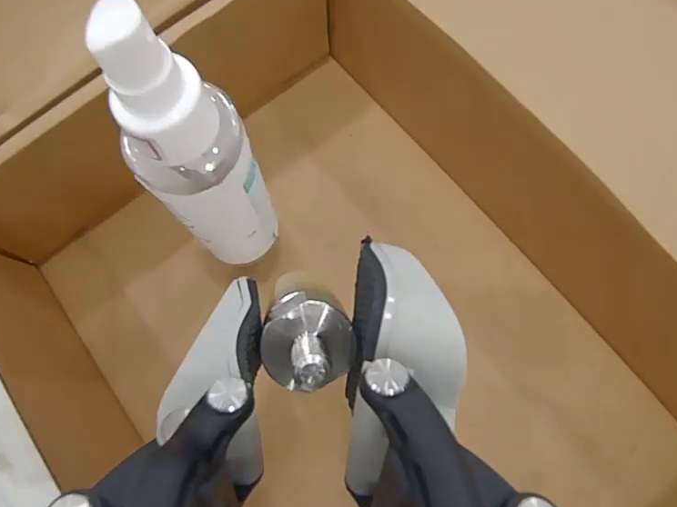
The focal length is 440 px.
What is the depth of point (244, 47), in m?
0.207
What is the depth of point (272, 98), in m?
0.246
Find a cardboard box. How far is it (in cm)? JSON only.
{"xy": [675, 266], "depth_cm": 14.9}
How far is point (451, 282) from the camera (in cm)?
21.6
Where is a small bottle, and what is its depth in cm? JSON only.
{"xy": [186, 146], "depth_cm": 12.5}
